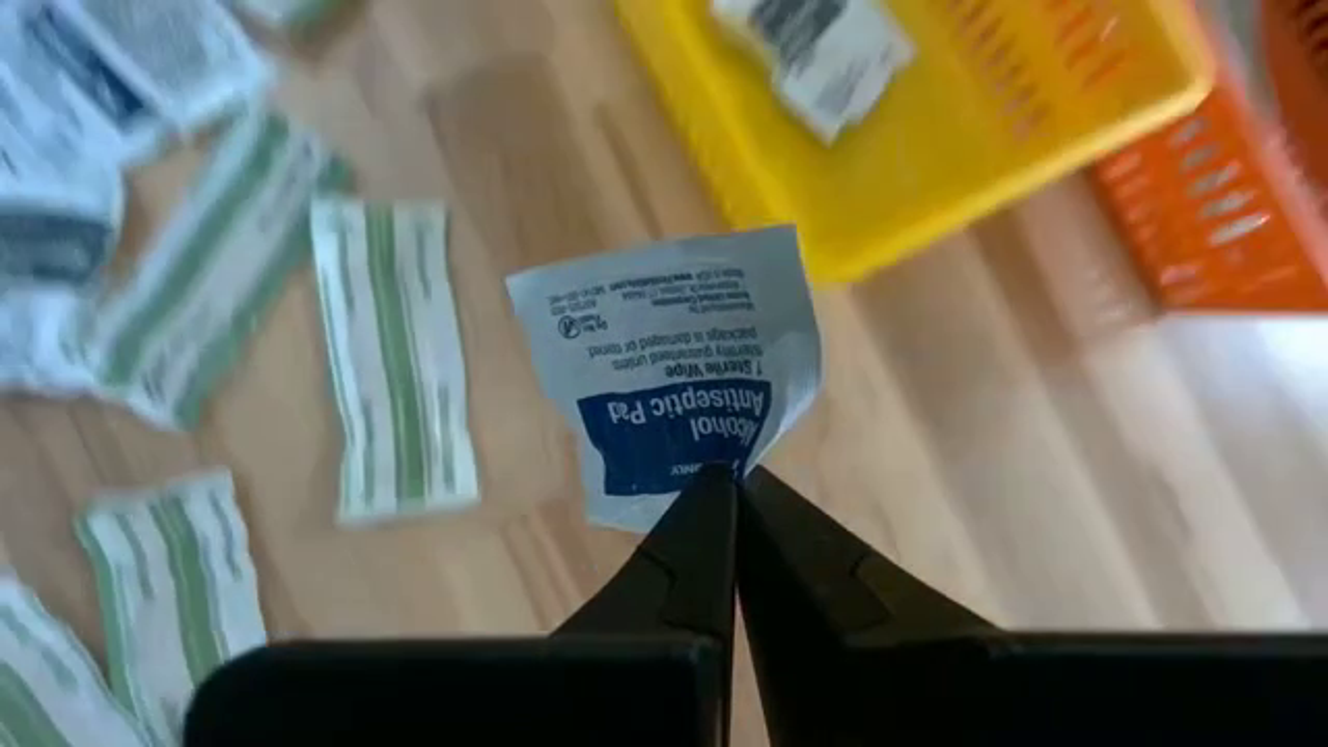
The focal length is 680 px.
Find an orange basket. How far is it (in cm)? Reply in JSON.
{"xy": [1210, 204], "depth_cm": 17.6}
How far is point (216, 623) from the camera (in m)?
0.162
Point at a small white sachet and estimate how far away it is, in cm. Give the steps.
Pixel: (671, 324)
Endpoints: (558, 408), (818, 345)
Size in pixels = sqrt((818 - 558)**2 + (408 - 345)**2) = 268 px
Real size ~ 4.4 cm
Depth = focal length * real size / size in pixels = 680 * 4.4 / 268 = 11.2 cm
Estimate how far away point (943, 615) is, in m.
0.060
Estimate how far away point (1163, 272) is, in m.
0.203
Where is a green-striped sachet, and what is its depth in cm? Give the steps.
Pixel: (380, 241)
Endpoints: (380, 206), (409, 512)
Size in pixels = sqrt((409 - 380)**2 + (512 - 206)**2) = 307 px
Real size ~ 8.1 cm
Depth = focal length * real size / size in pixels = 680 * 8.1 / 307 = 17.9 cm
